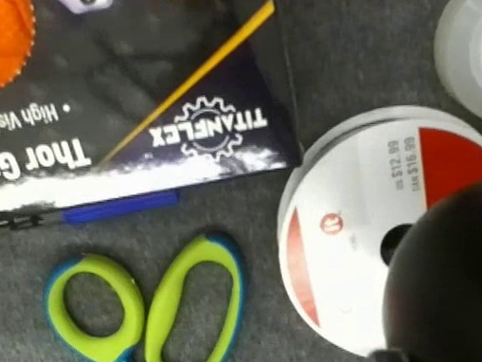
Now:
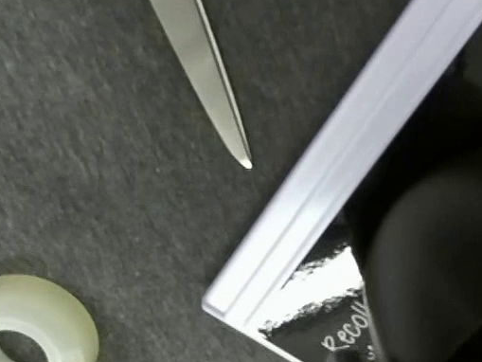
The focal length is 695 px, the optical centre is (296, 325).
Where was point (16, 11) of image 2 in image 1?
out of view
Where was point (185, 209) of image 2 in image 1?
out of view
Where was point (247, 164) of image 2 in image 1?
out of view
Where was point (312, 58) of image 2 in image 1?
out of view
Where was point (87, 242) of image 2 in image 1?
out of view
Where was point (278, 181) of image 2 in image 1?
out of view
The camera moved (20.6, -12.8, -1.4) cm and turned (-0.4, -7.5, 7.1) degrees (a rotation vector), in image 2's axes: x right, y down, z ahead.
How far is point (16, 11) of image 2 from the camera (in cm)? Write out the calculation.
Same point in image 1: out of view, so can't triangulate
Depth ≈ 22.0 cm
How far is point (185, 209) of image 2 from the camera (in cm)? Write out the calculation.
Same point in image 1: out of view, so can't triangulate
Depth ≈ 24.9 cm
